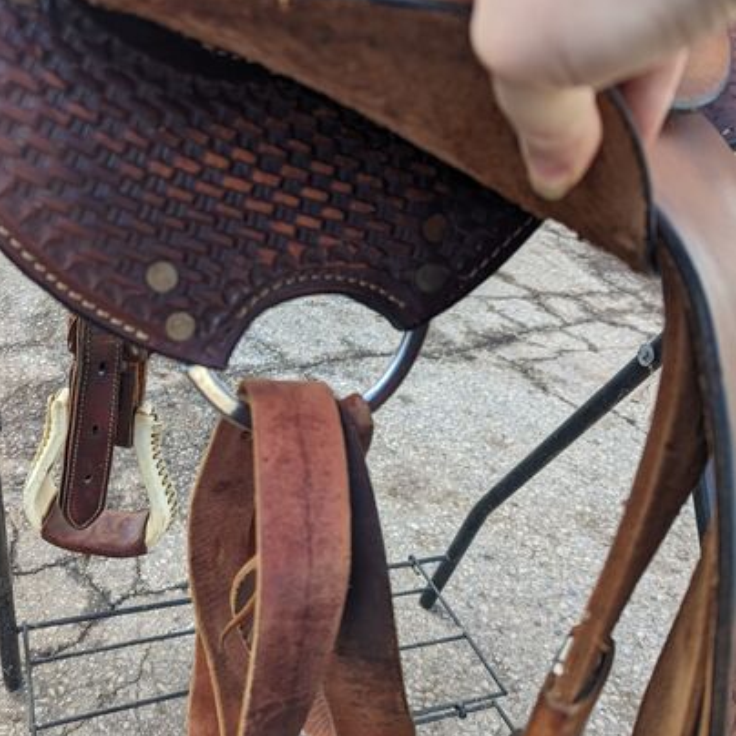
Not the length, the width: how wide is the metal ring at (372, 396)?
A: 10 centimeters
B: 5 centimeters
A: 10 centimeters
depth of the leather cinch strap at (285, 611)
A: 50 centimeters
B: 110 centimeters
A: 50 centimeters
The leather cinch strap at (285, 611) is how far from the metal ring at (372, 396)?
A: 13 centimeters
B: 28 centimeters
A: 13 centimeters
